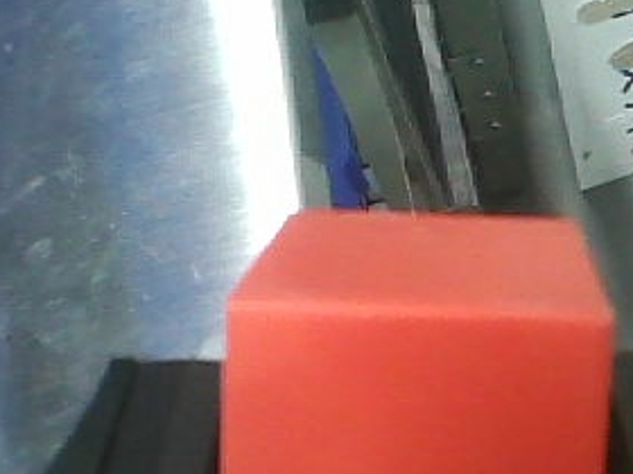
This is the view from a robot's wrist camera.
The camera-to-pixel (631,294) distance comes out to 45.5 inches.
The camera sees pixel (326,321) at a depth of 3.6 inches.
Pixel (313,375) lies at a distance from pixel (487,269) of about 0.8 inches.
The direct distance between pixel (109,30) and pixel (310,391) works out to 10.8 inches.
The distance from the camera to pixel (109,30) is 13.8 inches.
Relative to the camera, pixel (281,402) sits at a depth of 3.7 inches.
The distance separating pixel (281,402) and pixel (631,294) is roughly 43.8 inches.
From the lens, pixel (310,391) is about 3.7 inches away.
